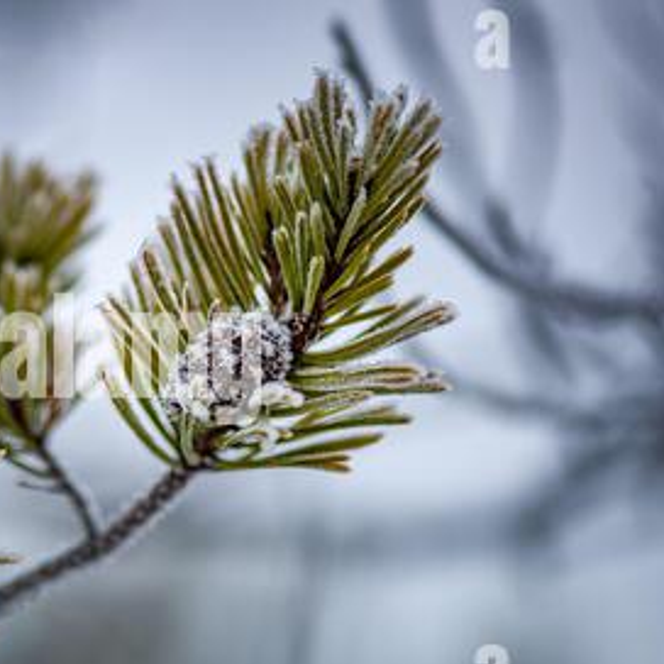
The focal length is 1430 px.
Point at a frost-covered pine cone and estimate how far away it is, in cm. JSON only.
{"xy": [233, 369], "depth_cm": 35.5}
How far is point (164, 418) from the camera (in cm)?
37.1
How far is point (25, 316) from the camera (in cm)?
42.4
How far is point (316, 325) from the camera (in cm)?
36.3
